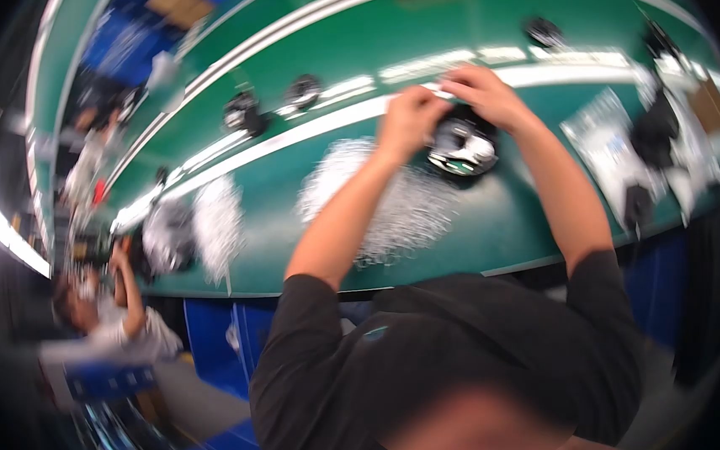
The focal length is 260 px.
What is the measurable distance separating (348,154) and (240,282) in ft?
1.380

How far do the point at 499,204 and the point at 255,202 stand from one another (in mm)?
546

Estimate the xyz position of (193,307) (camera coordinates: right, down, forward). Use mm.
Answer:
(-751, 377, 951)

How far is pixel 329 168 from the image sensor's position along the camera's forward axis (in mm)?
518

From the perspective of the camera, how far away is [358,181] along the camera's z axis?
1.166 ft

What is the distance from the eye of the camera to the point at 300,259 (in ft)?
1.199

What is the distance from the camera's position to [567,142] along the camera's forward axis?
0.356 meters

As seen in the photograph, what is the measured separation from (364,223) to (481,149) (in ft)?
0.674

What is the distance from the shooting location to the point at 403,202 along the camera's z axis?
45.1cm

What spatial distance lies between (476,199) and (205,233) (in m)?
0.697

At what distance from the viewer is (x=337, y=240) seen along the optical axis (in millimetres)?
358

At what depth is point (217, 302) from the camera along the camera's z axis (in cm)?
94.0

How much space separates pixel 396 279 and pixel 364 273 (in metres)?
0.063

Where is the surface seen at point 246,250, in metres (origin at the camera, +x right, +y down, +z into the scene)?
(-0.283, 0.064, 0.601)

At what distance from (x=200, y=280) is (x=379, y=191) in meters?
0.639

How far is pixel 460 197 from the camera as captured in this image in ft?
1.415

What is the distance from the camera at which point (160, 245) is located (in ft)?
2.188

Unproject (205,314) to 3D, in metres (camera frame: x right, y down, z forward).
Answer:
(-0.676, 0.397, 0.936)
